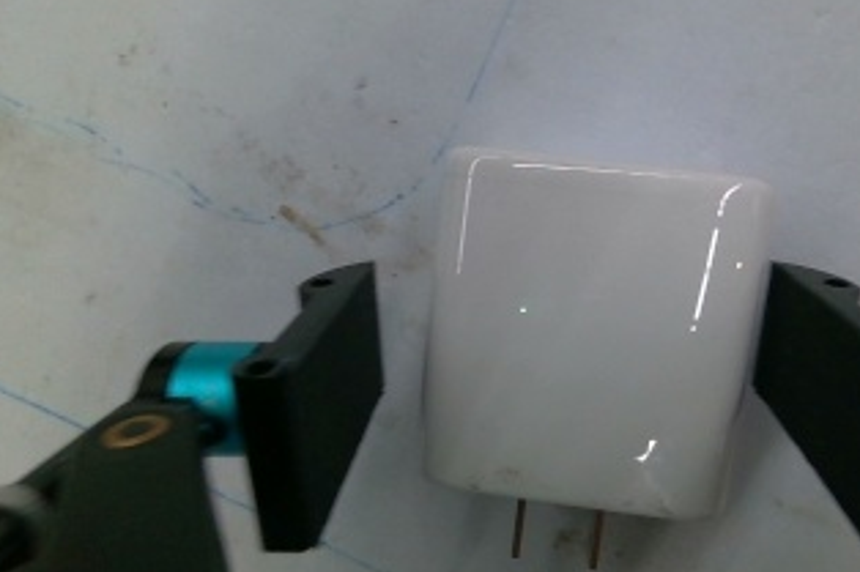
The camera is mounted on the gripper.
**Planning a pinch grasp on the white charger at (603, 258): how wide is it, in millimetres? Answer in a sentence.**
The width across the white charger at (603, 258) works out to 47 millimetres.

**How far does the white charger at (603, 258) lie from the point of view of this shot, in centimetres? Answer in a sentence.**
The white charger at (603, 258) lies at roughly 8.7 centimetres from the camera.

